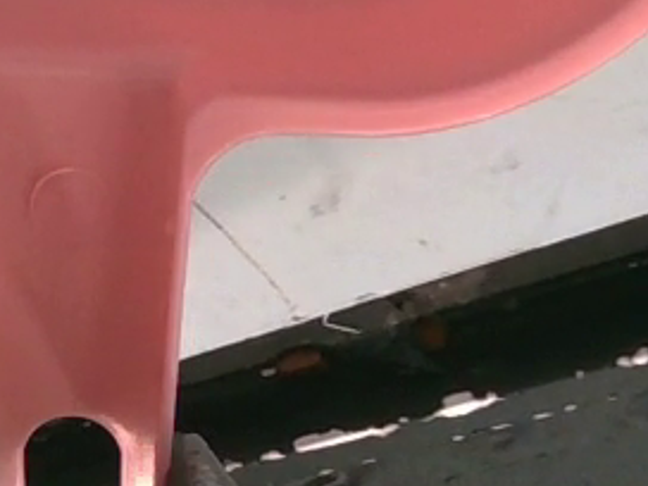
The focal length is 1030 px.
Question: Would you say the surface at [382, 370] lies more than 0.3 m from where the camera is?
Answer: no

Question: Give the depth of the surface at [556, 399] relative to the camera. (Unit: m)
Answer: That's 0.202 m.

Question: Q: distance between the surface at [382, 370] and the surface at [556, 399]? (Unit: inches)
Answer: That's roughly 1.3 in.

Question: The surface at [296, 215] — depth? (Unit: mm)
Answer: It's about 175 mm away.

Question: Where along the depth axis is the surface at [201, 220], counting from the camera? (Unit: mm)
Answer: 173 mm from the camera.

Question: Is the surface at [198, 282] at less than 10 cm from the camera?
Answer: no

